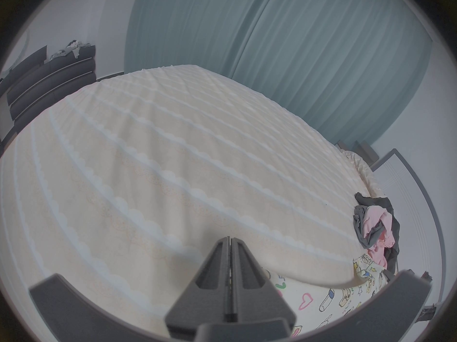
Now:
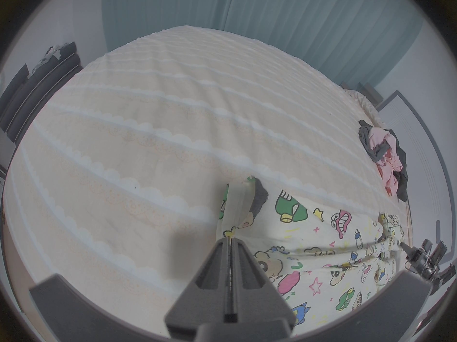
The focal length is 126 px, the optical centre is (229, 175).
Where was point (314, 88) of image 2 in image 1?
[312, 163]
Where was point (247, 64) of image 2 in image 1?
[240, 137]
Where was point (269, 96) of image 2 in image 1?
[253, 200]
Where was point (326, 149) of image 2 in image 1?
[308, 273]
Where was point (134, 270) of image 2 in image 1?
moved
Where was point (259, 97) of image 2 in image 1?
[238, 205]
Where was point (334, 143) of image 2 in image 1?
[322, 255]
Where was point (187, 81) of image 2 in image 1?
[148, 172]
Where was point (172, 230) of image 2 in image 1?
moved
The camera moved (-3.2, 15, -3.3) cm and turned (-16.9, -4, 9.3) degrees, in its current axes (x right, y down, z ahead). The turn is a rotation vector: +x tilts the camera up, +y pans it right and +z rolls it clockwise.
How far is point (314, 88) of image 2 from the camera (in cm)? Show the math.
Match in image 1: (312, 163)
Lens distortion: too large to triangulate
Depth ~ 38.9 cm
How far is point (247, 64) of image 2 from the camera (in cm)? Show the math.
Match in image 1: (240, 137)
Lens distortion: too large to triangulate
Depth ~ 31.0 cm
